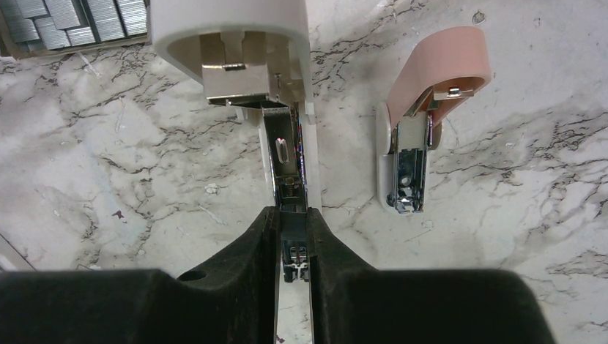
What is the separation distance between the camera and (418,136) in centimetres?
15.2

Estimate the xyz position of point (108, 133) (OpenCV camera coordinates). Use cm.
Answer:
(-10.8, -2.1, 17.5)

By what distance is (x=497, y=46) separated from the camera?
6.15 inches

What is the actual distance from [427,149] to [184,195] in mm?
137

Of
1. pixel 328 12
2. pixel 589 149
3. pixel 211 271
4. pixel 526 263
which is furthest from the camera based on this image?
pixel 526 263

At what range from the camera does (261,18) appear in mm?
61

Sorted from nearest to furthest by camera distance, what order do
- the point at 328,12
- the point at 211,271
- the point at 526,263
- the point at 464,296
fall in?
the point at 464,296, the point at 211,271, the point at 328,12, the point at 526,263

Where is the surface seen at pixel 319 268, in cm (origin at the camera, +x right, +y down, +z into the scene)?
(0.4, 2.4, 7.9)

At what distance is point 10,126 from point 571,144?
1.015ft

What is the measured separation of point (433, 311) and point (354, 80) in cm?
14.6

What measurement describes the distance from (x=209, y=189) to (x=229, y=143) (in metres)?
0.03

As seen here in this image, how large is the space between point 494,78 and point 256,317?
0.16 metres

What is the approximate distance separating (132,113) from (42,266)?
129 millimetres

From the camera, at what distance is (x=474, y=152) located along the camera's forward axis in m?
0.17

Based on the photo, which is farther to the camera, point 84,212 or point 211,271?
point 84,212

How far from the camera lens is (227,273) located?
0.07m

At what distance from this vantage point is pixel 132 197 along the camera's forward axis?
188 mm

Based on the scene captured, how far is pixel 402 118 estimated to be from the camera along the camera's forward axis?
148 mm

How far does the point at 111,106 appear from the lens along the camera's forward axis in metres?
0.17

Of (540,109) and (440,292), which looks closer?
(440,292)

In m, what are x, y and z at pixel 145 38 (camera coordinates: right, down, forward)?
(-0.079, -0.067, 0.158)

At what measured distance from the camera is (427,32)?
15.5 centimetres

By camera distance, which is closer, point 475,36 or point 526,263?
point 475,36
